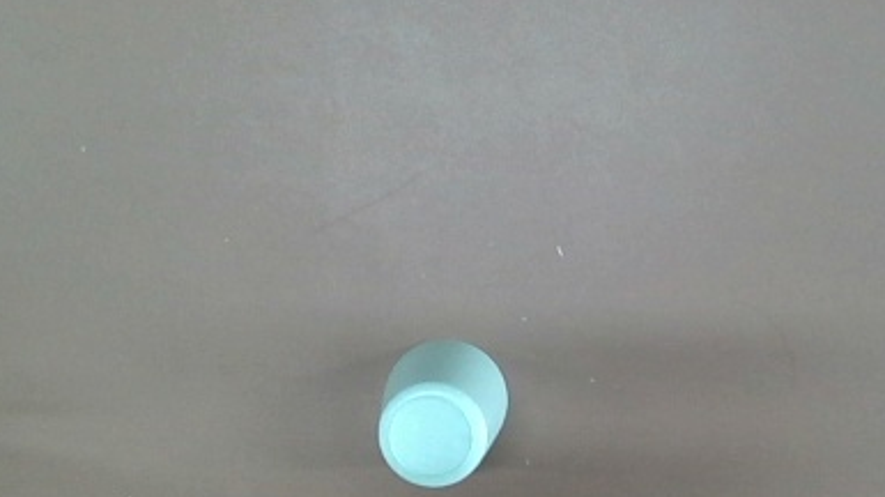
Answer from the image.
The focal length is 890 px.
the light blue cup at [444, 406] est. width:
6.3 centimeters
